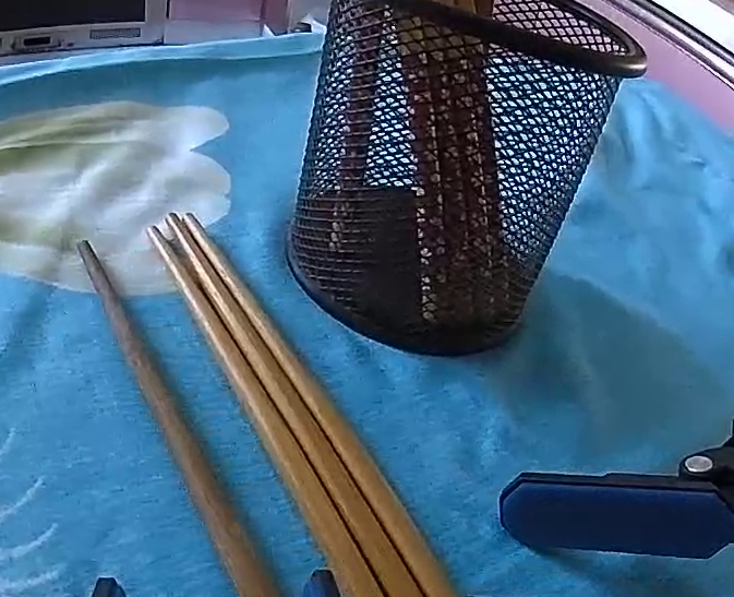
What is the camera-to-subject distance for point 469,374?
0.194 meters

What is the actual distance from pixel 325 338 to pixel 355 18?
3.49 inches

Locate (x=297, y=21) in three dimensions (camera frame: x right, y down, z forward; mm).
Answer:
(-181, -902, 2047)

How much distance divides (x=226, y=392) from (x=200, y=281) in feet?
0.141

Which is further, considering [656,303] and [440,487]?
[656,303]

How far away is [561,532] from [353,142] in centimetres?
10.8

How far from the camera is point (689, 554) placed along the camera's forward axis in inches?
5.35

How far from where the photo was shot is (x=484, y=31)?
13.5 cm

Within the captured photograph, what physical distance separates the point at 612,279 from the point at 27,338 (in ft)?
0.694

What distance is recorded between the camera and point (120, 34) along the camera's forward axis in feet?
7.043

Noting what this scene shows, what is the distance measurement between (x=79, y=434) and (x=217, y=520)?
4.0cm

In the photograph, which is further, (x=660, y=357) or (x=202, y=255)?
(x=660, y=357)

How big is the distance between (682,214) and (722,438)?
162 millimetres

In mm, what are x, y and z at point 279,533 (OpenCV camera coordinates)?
(-18, 51, 140)

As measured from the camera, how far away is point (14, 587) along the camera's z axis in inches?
4.44

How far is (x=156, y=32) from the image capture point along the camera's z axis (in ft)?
7.210

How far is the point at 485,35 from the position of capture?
13.6 cm

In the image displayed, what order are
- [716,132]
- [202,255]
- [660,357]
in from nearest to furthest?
[202,255]
[660,357]
[716,132]

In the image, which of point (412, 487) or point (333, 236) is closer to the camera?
point (412, 487)

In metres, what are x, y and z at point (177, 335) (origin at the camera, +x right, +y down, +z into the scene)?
(-0.051, 0.010, 0.178)

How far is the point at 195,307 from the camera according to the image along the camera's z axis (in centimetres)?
18.6

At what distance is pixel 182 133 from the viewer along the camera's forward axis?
26.3 centimetres

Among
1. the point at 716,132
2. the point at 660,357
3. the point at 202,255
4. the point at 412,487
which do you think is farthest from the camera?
the point at 716,132
